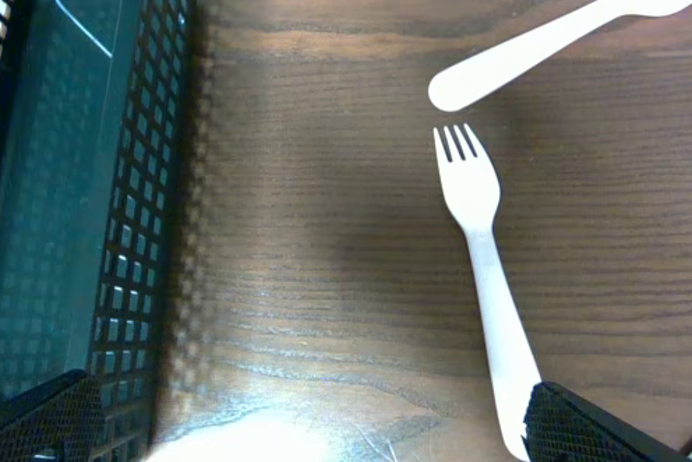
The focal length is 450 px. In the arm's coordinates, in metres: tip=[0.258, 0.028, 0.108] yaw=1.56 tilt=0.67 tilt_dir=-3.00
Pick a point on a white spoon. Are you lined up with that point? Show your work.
White spoon: pixel (468, 81)
Spot straight below the gripper: (340, 381)
Error right in the image ≈ 0.067 m
Error up in the image ≈ 0.149 m
Image right, in the arm's axes = (cos(yaw), sin(yaw)) = (cos(1.56), sin(1.56)) = (0.011, 1.000)
Image up, in the arm's axes = (-sin(yaw), cos(yaw)) = (-1.000, 0.011)
Move = error right × image right + error up × image up = 0.067 × (0.011, 1.000) + 0.149 × (-1.000, 0.011) = (-0.148, 0.069) m
Goal = tip + move = (0.258, 0.028) + (-0.148, 0.069) = (0.110, 0.097) m
Distance to move = √((-0.148)² + 0.069²) = 0.163 m
Lined up (within 0.02 m)? 0.163 ≥ 0.02, so no
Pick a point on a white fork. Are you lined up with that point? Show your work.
White fork: pixel (470, 184)
Spot straight below the gripper: (340, 381)
Error right in the image ≈ 0.063 m
Error up in the image ≈ 0.091 m
Image right, in the arm's axes = (cos(yaw), sin(yaw)) = (cos(1.56), sin(1.56)) = (0.011, 1.000)
Image up, in the arm's axes = (-sin(yaw), cos(yaw)) = (-1.000, 0.011)
Move = error right × image right + error up × image up = 0.063 × (0.011, 1.000) + 0.091 × (-1.000, 0.011) = (-0.090, 0.064) m
Goal = tip + move = (0.258, 0.028) + (-0.090, 0.064) = (0.168, 0.092) m
Distance to move = √((-0.090)² + 0.064²) = 0.110 m
Lined up (within 0.02 m)? 0.110 ≥ 0.02, so no
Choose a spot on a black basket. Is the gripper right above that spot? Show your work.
Black basket: pixel (27, 88)
Spot straight below the gripper: (340, 381)
Error right in the image ≈ -0.177 m
Error up in the image ≈ 0.158 m
Image right, in the arm's axes = (cos(yaw), sin(yaw)) = (cos(1.56), sin(1.56)) = (0.011, 1.000)
Image up, in the arm's axes = (-sin(yaw), cos(yaw)) = (-1.000, 0.011)
Move = error right × image right + error up × image up = -0.177 × (0.011, 1.000) + 0.158 × (-1.000, 0.011) = (-0.160, -0.175) m
Goal = tip + move = (0.258, 0.028) + (-0.160, -0.175) = (0.098, -0.147) m
Distance to move = √((-0.160)² + (-0.175)²) = 0.237 m
Lined up (within 0.02 m)? 0.237 ≥ 0.02, so no
